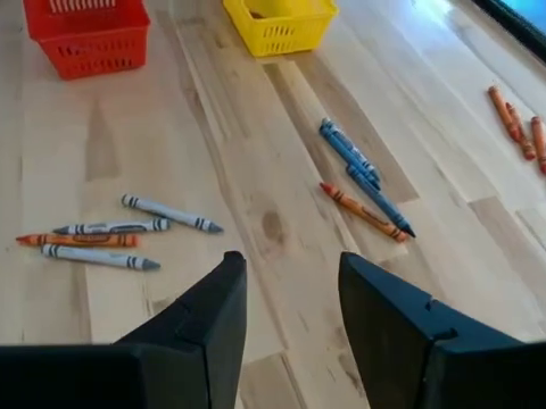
Query: gripper too close to the orange crayon at pixel [346, 202]. which way should it move sideways, left or right?
[A] right [B] left
Result: [B]
Query: relative to the blue crayon at pixel [387, 206], is the grey crayon at pixel [134, 202] left or right in the picture?
[A] left [B] right
Result: [A]
Query: Is a 20in forward movement of the gripper going to overshoot the grey crayon at pixel [134, 202] with the fingertips?
[A] No [B] Yes
Result: [B]
